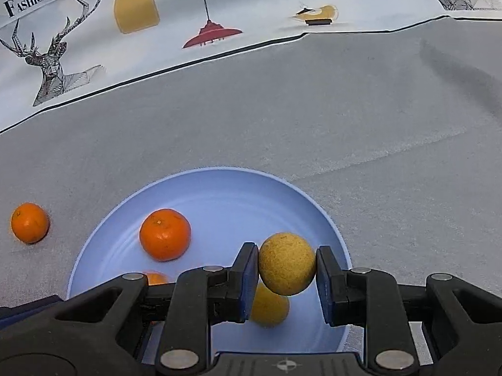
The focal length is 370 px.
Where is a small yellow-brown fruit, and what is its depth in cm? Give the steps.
Location: (287, 258)
Endpoints: (286, 232), (286, 295)
Size in the image = 295 − 232 = 63 px
Actual size ≈ 2.4 cm
Depth = focal length × actual size ÷ size in the image = 370 × 2.4 ÷ 63 = 14.1 cm
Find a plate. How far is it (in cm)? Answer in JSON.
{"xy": [230, 207], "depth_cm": 27.9}
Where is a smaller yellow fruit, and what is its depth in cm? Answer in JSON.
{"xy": [271, 308], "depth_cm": 21.1}
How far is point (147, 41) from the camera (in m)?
0.470
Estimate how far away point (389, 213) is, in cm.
27.3
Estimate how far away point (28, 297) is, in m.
0.244
